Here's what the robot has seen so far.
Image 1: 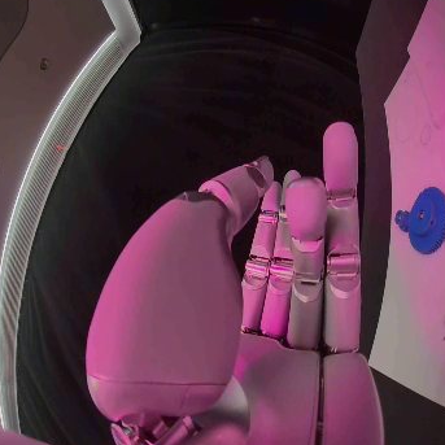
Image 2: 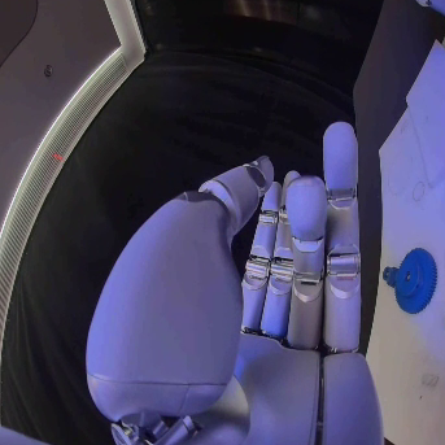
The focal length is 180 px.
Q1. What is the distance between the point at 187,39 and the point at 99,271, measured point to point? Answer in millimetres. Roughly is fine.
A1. about 1299 mm

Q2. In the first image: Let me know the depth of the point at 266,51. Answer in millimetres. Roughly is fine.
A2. about 772 mm

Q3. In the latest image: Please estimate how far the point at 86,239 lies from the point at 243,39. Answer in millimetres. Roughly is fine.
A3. about 1270 mm

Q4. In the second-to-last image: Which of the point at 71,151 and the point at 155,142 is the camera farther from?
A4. the point at 71,151

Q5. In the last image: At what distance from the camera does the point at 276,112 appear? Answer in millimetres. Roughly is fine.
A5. about 777 mm

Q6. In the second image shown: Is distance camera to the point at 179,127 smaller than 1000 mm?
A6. yes

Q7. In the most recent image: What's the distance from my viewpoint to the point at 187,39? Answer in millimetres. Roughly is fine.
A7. about 1003 mm

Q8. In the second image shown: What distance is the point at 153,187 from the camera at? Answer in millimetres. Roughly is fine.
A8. about 735 mm

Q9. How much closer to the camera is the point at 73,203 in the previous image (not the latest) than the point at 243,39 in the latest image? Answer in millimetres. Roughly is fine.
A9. 117 mm

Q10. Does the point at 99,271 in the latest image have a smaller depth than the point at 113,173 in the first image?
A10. yes

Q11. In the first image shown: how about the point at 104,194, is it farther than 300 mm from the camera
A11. yes

